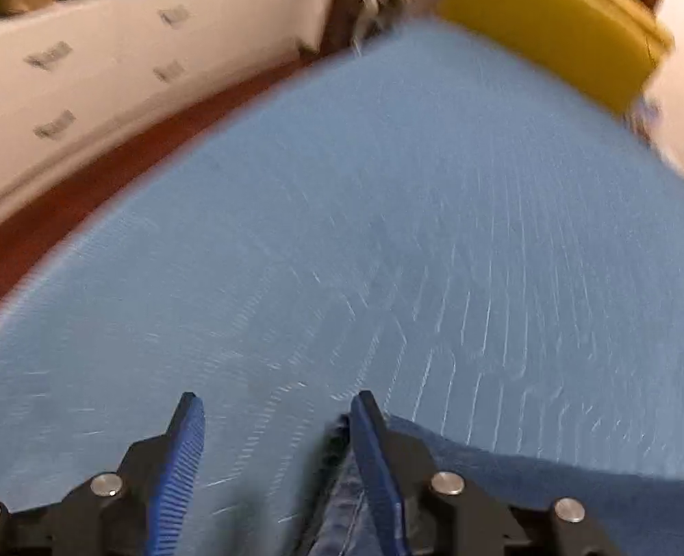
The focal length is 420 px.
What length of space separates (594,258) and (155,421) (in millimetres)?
461

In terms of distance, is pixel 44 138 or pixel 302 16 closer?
pixel 44 138

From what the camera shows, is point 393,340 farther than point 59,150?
No

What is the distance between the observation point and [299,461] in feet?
0.601

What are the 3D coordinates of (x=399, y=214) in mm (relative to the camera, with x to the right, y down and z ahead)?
(48, -52, 345)

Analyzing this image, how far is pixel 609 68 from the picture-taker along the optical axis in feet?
3.908

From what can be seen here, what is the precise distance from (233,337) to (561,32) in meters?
1.579

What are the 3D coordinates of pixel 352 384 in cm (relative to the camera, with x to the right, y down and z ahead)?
(0.7, 5.7, 22.1)

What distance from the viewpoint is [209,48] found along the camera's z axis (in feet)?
4.685

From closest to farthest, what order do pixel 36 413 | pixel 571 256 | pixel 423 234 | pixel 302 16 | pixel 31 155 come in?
pixel 36 413
pixel 423 234
pixel 571 256
pixel 31 155
pixel 302 16

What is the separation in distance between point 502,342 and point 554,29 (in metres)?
1.456

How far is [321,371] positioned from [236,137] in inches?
9.39

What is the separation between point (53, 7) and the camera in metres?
0.708

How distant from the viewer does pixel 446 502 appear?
0.070 meters

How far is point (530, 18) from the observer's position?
3.899ft

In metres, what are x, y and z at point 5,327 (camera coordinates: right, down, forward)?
(-0.180, 0.025, 0.174)

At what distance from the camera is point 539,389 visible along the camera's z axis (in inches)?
10.30

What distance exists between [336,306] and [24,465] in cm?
19.3

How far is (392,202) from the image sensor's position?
35.2 cm

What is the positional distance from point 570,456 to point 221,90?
185.4 centimetres

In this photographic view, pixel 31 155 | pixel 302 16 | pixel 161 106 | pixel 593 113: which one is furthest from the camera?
pixel 302 16

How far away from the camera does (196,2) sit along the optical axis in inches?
47.29
